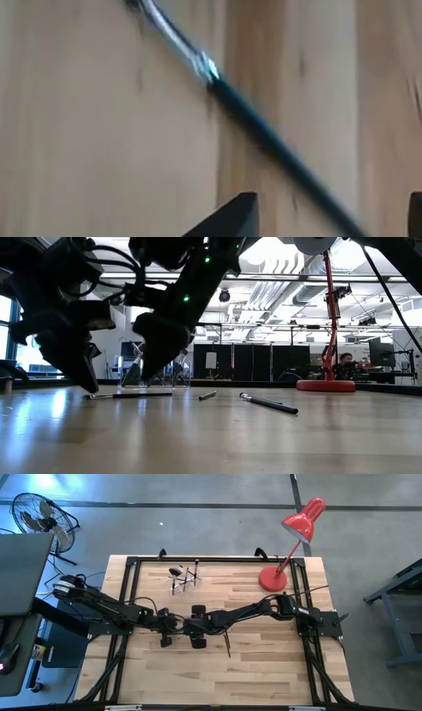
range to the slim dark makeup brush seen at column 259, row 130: 14 cm
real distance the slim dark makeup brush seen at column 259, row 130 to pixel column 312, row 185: 2 cm
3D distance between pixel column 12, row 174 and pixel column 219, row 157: 5 cm
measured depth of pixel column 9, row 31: 14 cm
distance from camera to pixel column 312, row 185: 14 cm
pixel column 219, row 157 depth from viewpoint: 14 cm
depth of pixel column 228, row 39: 14 cm
